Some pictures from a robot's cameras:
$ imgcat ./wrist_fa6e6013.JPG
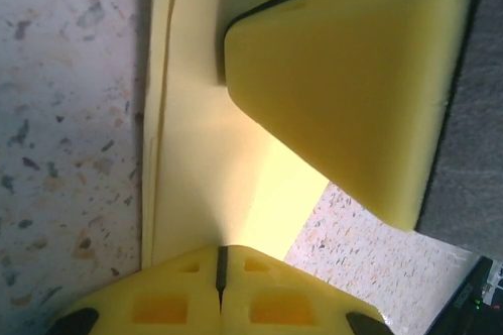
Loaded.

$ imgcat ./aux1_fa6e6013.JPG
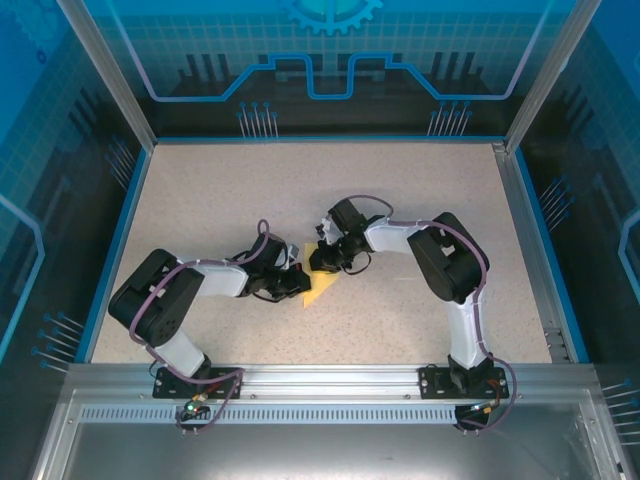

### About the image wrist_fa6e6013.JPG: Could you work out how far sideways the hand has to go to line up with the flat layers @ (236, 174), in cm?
Right: 0.3 centimetres

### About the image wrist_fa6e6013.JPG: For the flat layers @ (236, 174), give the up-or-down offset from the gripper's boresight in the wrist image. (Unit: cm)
Up: 2.1 centimetres

